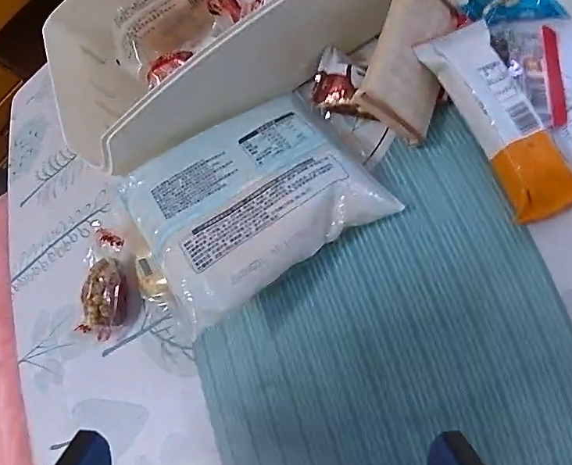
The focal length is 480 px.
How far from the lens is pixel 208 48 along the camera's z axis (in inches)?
11.19

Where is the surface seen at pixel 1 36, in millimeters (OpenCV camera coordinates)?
(-788, -592, 1107)

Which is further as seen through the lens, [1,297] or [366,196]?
[1,297]

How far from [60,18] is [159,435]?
0.41m

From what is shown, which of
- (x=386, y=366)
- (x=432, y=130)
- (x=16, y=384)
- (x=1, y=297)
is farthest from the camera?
(x=1, y=297)

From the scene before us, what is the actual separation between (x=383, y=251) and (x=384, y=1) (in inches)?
7.11

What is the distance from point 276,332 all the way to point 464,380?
0.393 ft

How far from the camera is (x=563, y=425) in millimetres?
209

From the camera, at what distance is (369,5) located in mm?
309

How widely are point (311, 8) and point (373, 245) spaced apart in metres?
0.16

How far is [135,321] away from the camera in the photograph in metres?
0.35

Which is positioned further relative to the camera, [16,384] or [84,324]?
[16,384]

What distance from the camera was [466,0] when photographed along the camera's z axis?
0.31m

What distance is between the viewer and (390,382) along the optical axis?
0.26 meters

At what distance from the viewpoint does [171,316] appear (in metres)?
0.33

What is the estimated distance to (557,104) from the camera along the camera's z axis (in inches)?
10.56

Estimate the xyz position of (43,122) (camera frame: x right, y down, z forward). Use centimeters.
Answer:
(-28.4, -14.0, 50.9)

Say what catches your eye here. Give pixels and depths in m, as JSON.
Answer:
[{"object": "white bin", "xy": [235, 57], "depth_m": 0.298}, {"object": "brown bar", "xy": [404, 62], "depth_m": 0.275}, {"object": "teal striped mat", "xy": [391, 379], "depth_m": 0.257}, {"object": "red-brown wrapper", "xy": [334, 84], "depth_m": 0.319}, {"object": "large pale blue pack", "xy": [259, 214], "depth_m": 0.279}, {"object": "blue packet", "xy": [514, 2], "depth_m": 0.284}]
